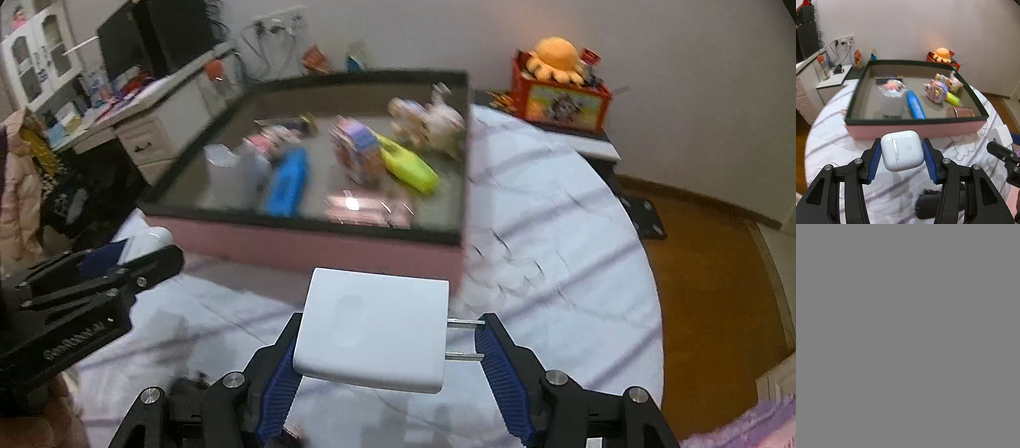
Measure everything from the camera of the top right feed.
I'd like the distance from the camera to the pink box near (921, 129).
Depth: 173 millimeters.
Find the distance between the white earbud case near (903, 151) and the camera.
It's roughly 98 millimeters from the lens.
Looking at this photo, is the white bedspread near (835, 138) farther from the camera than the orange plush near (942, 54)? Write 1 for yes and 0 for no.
0
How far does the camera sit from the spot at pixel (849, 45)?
Approximately 817 millimeters.
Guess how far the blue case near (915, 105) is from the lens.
Looks like 230 millimeters.
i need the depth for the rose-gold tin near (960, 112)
The camera is 191 millimeters from the rose-gold tin near (960, 112).
